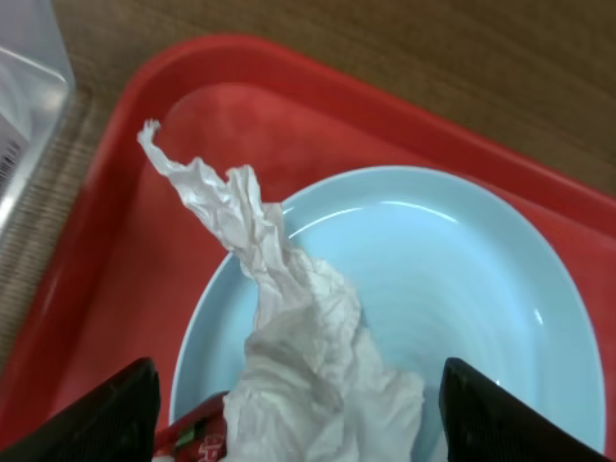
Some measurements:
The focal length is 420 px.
(1) Taking x to grow rightward, would the offset dx = x_object - x_centre for the light blue plate at pixel <454, 271> be negative or positive?
Solution: positive
(2) If I flick the light blue plate at pixel <454, 271> sideways toward whichever left-or-right border of the image is farthest, does it go left or right?
Solution: left
